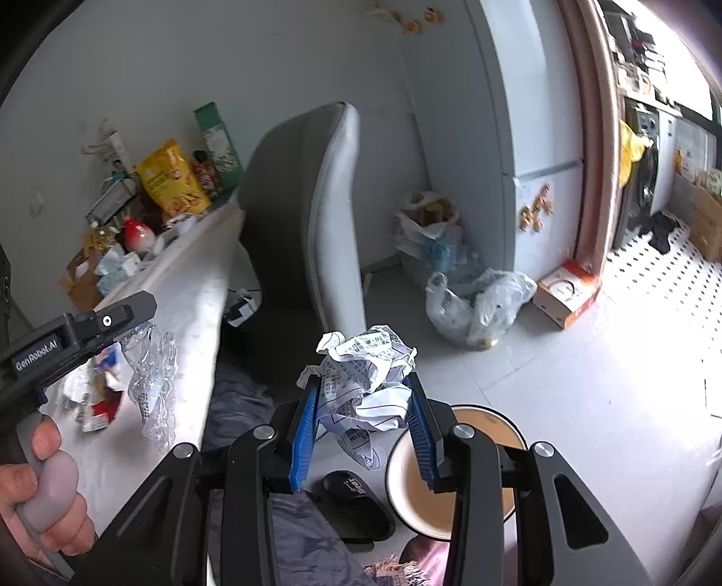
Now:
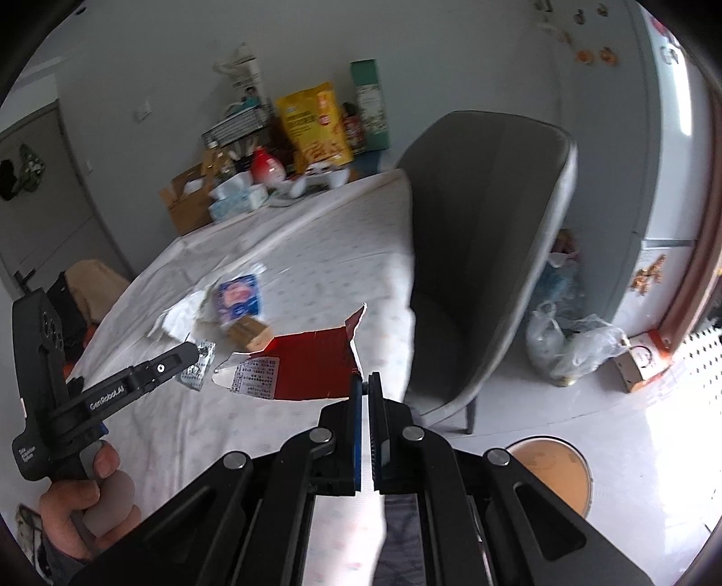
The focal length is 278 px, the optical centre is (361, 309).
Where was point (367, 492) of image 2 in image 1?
hidden
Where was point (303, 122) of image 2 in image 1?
[160, 182]
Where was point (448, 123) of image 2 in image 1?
[267, 141]
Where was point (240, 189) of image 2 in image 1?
[116, 261]
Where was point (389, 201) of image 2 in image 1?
[221, 233]
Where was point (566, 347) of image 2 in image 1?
[473, 310]
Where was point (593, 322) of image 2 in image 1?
[492, 277]
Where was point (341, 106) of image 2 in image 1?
[190, 156]
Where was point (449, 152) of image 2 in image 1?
[271, 167]
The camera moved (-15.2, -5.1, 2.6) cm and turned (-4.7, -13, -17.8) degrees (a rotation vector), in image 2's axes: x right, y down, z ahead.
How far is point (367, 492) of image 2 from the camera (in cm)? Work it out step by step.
In image 1: hidden, so can't triangulate
Depth by eye ~ 16.7 cm
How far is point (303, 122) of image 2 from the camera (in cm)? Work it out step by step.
In image 1: (160, 182)
Lens distortion: too large to triangulate
Depth by eye ~ 70.0 cm
